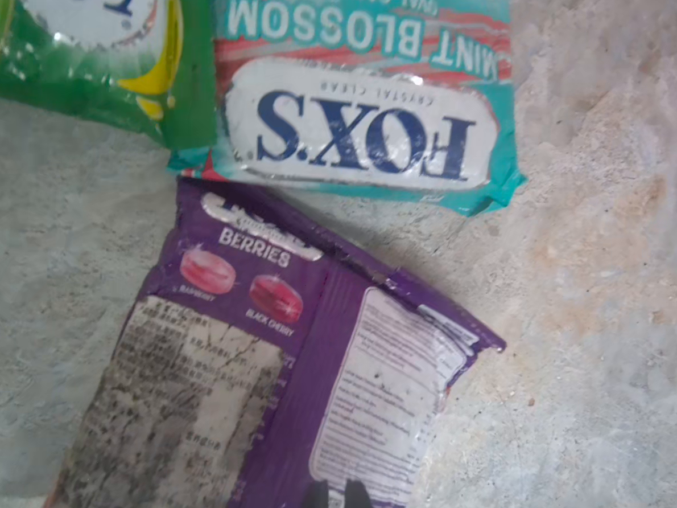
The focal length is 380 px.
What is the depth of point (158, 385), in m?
0.108
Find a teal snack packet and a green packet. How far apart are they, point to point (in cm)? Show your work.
Teal snack packet: at (365, 93), depth ≈ 12.1 cm
Green packet: at (58, 14), depth ≈ 10.5 cm
Offset in the image plane ≈ 8.7 cm
Depth offset = 12.1 - 10.5 = 1.6 cm
Straight-line distance = √(offset in the image plane² + depth offset²) = √(8.7² + 1.6²) = 8.8 cm
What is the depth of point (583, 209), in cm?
18.7
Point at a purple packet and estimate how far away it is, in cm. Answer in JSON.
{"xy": [289, 358], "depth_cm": 12.0}
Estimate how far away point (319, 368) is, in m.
0.123
